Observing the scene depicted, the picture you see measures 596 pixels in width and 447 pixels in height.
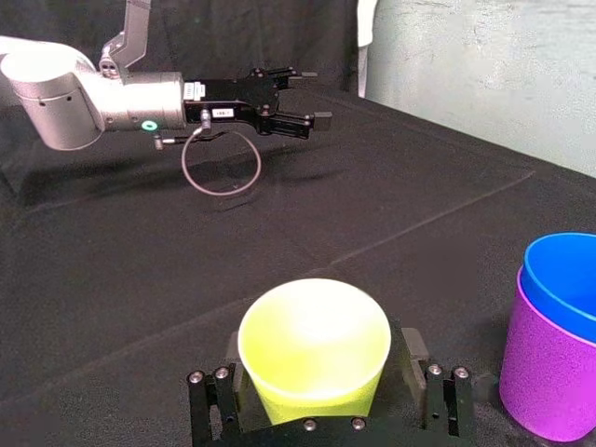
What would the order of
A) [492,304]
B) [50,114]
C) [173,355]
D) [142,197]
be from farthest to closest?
[142,197], [50,114], [492,304], [173,355]

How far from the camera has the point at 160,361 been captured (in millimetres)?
243

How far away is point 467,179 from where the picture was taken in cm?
43.2

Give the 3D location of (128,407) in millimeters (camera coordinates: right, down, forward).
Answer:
(-103, 106, 217)

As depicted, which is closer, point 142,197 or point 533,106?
point 142,197

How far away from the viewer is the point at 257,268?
0.317 meters

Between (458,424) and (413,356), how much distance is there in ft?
0.105

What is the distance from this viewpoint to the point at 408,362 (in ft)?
0.529

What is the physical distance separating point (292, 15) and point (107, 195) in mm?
568

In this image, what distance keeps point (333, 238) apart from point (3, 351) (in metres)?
0.269

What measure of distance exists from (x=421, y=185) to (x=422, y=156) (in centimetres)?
8.2

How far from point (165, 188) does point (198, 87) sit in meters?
0.138

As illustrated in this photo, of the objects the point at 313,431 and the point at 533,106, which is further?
the point at 533,106

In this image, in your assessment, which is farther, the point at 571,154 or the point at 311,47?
the point at 311,47

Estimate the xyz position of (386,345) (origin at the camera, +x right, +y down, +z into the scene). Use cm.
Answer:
(3.6, 4.9, 15.4)

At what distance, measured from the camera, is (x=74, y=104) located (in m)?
0.342

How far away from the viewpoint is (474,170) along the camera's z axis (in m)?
0.449

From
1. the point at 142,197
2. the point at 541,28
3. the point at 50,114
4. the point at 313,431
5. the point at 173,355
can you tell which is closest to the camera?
the point at 313,431

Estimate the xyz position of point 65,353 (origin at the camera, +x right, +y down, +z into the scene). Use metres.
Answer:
(-0.164, 0.086, 0.252)

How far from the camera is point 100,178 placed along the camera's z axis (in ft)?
1.602

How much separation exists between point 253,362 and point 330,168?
1.150 ft

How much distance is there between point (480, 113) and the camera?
2.673ft

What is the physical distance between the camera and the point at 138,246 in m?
0.354
